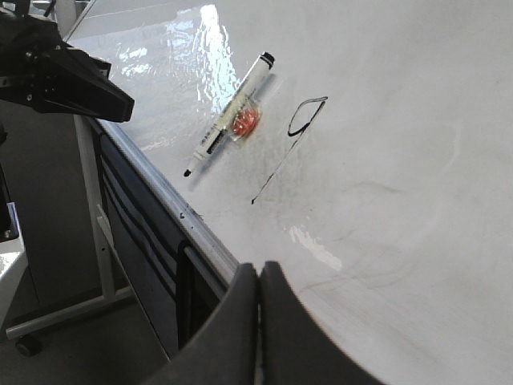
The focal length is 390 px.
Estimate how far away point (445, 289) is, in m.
0.217
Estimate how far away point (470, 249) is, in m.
0.217
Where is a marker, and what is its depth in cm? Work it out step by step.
Location: (257, 74)
Opposite edges: (187, 176), (270, 55)
Size in pixels = √((270 − 187)² + (176 − 55)²) = 147 px
True size ≈ 14.1 cm
Distance from the camera = focal length × true size / size in pixels = 390 × 14.1 / 147 = 37.4 cm
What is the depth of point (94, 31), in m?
0.752
